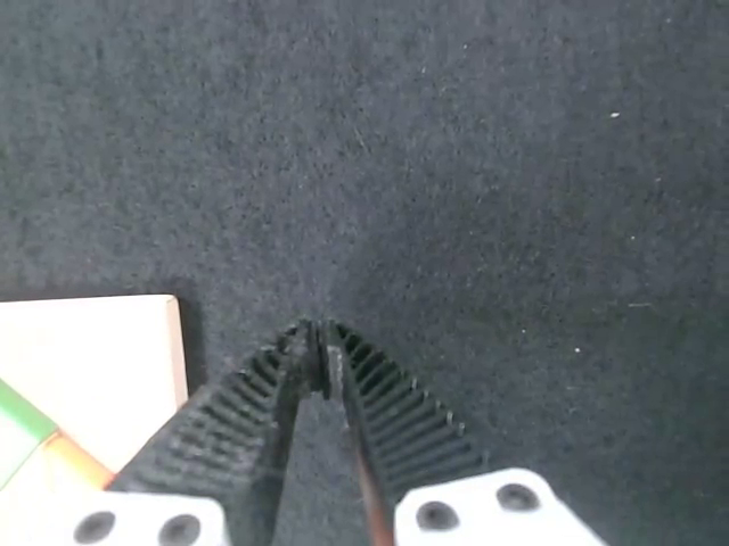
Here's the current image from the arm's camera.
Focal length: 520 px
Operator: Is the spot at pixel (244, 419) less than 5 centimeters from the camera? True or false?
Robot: false
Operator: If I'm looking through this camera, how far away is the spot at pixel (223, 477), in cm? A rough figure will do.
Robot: It's roughly 8 centimeters from the lens.
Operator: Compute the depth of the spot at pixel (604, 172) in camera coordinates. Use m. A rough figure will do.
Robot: 0.13 meters from the camera.
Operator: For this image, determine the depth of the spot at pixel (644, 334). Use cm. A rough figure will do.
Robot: Depth: 14 centimeters.
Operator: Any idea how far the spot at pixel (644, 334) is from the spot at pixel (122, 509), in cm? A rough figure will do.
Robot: Straight line: 13 centimeters.
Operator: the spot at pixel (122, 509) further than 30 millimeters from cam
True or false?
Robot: true
